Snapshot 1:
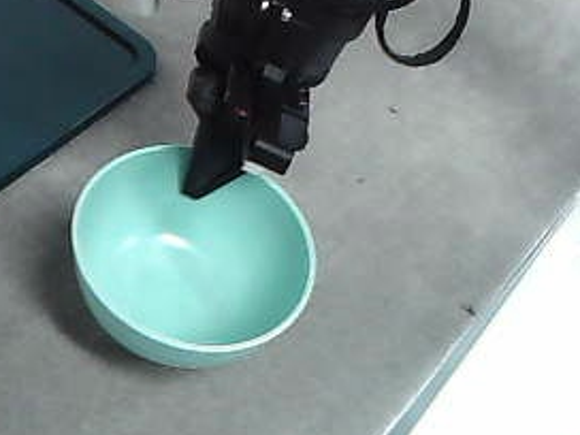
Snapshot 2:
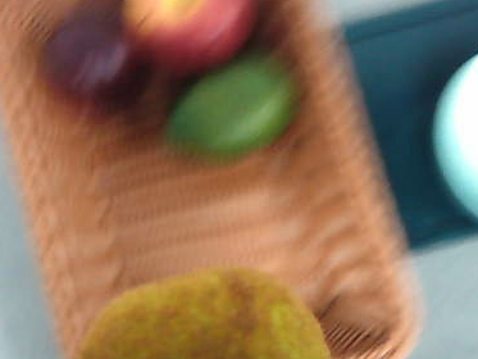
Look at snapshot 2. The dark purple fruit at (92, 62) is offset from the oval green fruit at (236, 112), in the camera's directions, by 8.2 centimeters to the left, 2.9 centimeters up and 0.1 centimeters forward.
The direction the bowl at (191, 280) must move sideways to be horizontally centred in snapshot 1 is right.
